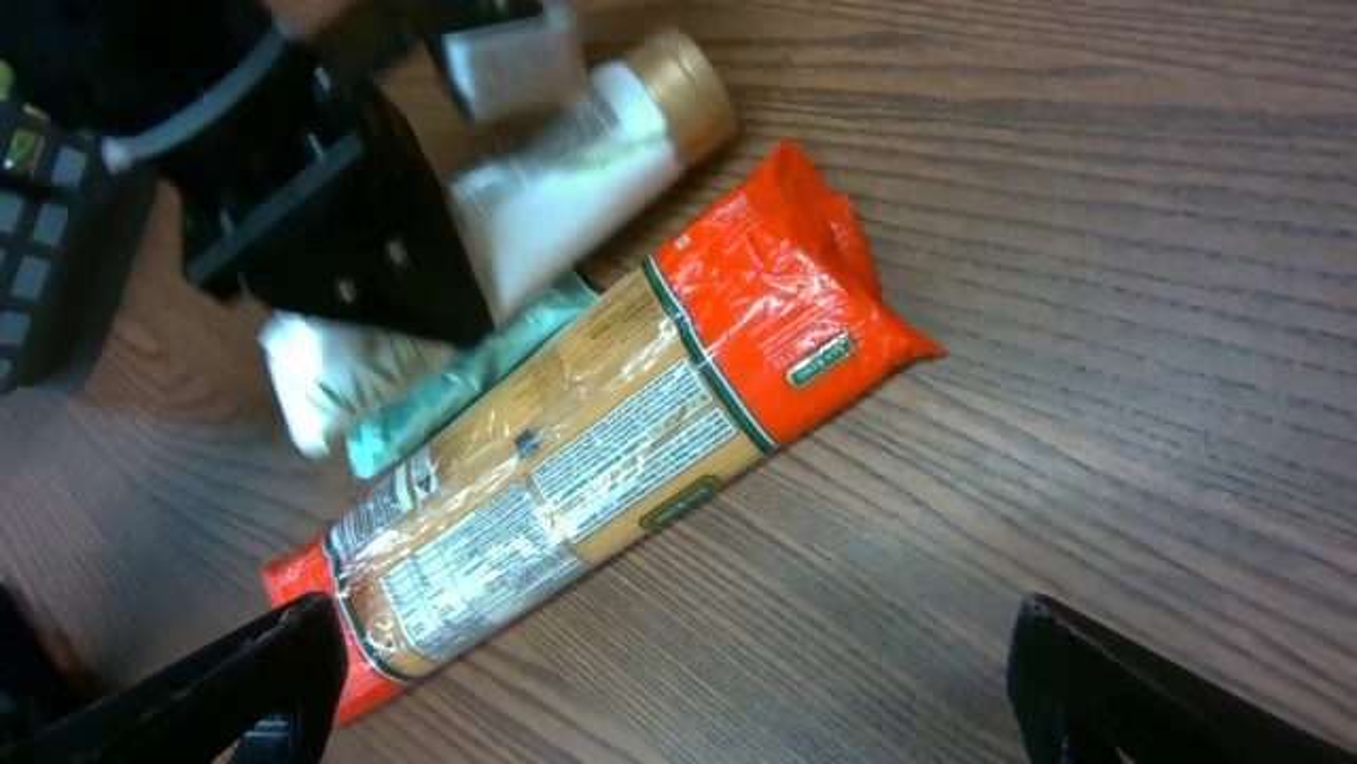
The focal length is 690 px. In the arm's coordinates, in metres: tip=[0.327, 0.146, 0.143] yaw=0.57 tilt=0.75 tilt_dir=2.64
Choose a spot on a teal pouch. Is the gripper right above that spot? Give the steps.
Teal pouch: at (397, 427)
Spot straight below the gripper: (860, 572)
Gap right in the picture ≈ -0.188 m
Gap up in the picture ≈ 0.057 m
Picture right, in the arm's axes = (cos(yaw), sin(yaw)) = (cos(0.57), sin(0.57)) = (0.842, 0.540)
Picture up, in the arm's axes = (-sin(yaw), cos(yaw)) = (-0.540, 0.842)
Move = gap right × picture right + gap up × picture up = -0.188 × (0.842, 0.540) + 0.057 × (-0.540, 0.842) = (-0.189, -0.054) m
Goal = tip + move = (0.327, 0.146) + (-0.189, -0.054) = (0.138, 0.092) m
Distance to move = √((-0.189)² + (-0.054)²) = 0.197 m
Lined up (within 0.02 m)? 0.197 ≥ 0.02, so no
